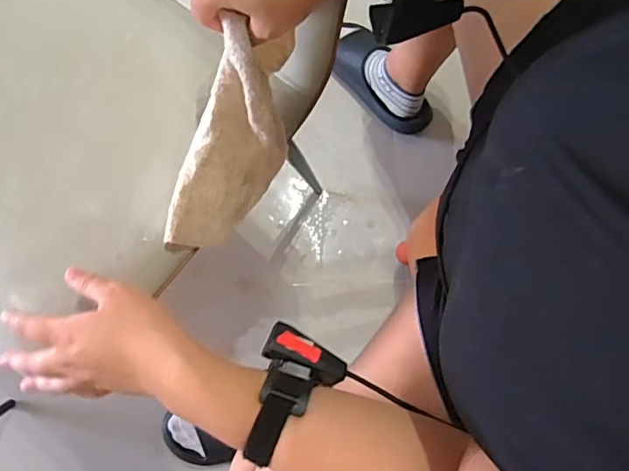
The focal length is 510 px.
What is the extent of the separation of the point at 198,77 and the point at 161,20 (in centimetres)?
8.1

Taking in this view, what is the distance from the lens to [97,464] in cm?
85.3

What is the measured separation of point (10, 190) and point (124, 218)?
0.117 metres

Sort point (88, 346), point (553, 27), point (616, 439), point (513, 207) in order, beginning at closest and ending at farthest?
point (616, 439), point (513, 207), point (88, 346), point (553, 27)

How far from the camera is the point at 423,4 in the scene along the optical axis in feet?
1.264

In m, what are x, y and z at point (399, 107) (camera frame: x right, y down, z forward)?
(0.165, -0.249, 0.999)

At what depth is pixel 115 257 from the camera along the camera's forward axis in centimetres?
49.6

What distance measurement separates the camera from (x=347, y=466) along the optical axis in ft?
1.171

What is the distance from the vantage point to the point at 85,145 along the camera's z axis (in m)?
0.514

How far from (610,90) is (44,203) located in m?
0.484

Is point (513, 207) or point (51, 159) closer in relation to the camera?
point (513, 207)

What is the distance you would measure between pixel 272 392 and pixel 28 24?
1.517 ft

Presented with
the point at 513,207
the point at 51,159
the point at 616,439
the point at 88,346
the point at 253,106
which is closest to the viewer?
the point at 616,439

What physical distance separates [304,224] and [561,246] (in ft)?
2.452

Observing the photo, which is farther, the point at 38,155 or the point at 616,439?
the point at 38,155

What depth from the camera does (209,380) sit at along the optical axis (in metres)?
0.372

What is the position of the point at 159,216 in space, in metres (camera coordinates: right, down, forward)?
(-0.153, -0.019, 0.504)

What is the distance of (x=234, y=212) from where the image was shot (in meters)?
0.531

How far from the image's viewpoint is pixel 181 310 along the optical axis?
34.84 inches

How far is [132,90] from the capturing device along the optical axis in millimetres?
536

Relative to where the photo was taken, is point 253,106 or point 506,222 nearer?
point 506,222

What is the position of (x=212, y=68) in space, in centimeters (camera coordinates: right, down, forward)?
(-11.1, -18.0, 54.8)
